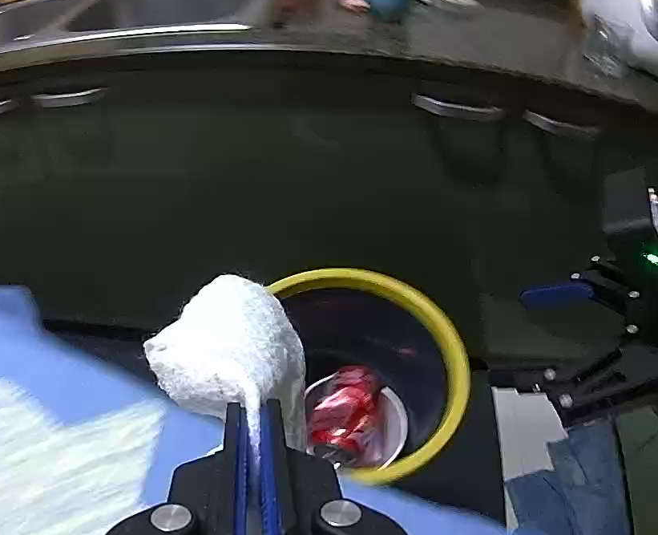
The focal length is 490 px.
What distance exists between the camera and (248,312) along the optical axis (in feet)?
0.47

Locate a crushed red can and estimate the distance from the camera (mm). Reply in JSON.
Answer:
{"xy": [345, 410], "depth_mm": 555}

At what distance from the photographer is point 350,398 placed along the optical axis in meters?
0.56

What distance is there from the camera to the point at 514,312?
1088 millimetres

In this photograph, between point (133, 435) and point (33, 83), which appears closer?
point (133, 435)

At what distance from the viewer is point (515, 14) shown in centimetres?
94.3

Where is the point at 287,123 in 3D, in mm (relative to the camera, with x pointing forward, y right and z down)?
(770, -62, -231)

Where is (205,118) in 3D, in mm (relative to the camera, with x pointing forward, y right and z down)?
(761, -194, -245)

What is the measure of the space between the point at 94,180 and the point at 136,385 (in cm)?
61.5

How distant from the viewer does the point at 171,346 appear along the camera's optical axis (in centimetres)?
13.2

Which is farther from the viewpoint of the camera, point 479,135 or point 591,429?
point 591,429

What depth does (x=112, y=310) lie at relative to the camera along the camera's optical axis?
1.13 m

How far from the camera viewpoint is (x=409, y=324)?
52.1 cm

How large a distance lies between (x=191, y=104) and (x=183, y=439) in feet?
1.88

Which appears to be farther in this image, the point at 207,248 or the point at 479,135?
the point at 207,248

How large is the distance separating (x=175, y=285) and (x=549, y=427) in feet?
3.30

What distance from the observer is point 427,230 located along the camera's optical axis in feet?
3.04

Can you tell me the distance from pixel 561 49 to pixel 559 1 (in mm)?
475

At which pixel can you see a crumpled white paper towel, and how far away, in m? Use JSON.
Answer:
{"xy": [229, 346], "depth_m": 0.129}
